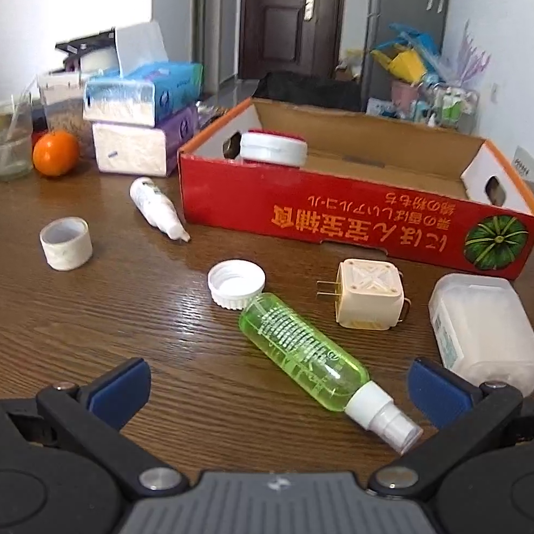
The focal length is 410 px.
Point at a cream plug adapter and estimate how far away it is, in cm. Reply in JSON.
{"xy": [368, 294], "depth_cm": 26.6}
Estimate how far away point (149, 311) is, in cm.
28.4
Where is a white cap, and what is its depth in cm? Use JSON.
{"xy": [236, 283], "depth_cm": 29.4}
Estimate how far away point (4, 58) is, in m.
2.476
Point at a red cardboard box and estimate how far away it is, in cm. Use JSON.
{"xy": [352, 220], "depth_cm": 34.3}
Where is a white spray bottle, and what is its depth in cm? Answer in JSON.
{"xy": [158, 208], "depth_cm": 36.0}
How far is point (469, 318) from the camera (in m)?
0.240
